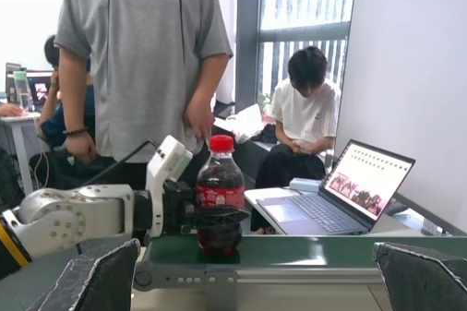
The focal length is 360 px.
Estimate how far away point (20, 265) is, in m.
0.363
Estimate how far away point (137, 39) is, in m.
0.958
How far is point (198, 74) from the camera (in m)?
1.021
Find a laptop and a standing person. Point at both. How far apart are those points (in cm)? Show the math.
Laptop: at (366, 179), depth: about 107.1 cm
Standing person: at (140, 73), depth: about 97.5 cm
Gap in the image plane: about 70.3 cm
Depth gap = 107.1 - 97.5 = 9.6 cm
Straight-line distance = sqrt(gap in the image plane^2 + depth gap^2) = sqrt(70.3^2 + 9.6^2) = 71.0 cm
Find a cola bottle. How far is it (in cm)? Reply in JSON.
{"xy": [219, 197], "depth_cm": 45.0}
